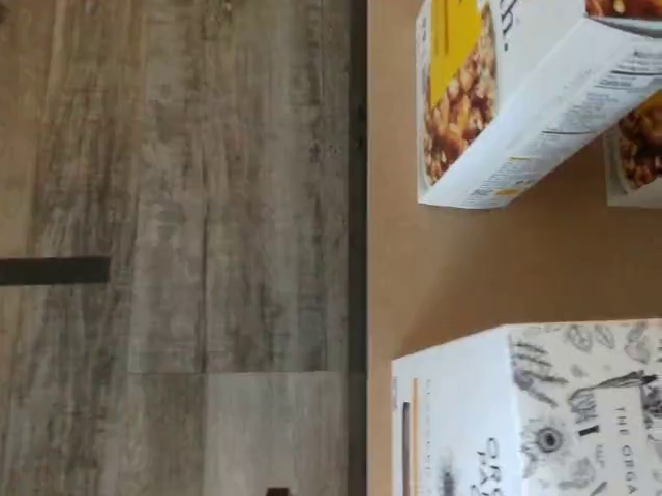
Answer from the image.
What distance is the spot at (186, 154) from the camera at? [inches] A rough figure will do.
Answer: 18 in
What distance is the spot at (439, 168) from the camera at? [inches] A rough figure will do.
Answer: 14 in
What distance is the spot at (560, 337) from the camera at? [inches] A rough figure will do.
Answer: 8 in
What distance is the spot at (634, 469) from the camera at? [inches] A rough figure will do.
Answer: 7 in
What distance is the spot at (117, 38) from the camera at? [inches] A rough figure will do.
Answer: 19 in
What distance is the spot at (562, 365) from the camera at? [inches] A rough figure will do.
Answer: 8 in
